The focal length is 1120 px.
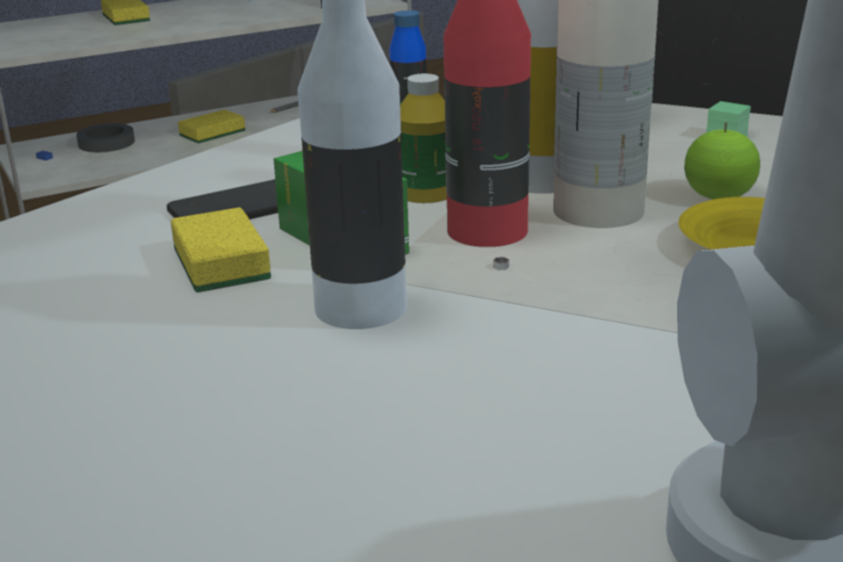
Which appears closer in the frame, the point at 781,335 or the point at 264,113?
the point at 781,335

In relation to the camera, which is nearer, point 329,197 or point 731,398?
point 731,398

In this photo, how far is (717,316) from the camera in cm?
56.4

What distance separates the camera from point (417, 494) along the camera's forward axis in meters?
0.69

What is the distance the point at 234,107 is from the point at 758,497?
6.575 feet

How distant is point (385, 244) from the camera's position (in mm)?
866

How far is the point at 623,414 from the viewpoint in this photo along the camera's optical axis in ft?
2.52

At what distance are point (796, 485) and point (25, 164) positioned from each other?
186.5cm

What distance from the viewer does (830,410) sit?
21.38 inches

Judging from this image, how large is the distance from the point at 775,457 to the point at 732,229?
489mm

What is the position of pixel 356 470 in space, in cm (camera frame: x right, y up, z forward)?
(-4.1, -12.1, 71.8)

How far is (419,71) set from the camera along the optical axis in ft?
4.34

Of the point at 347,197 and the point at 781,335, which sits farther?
the point at 347,197

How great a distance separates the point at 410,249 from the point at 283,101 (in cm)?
152.9

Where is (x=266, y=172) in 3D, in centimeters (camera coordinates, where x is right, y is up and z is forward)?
(-16.8, 11.8, 121.7)

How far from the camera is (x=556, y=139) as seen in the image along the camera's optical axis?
1.06m

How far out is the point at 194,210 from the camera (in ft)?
3.62
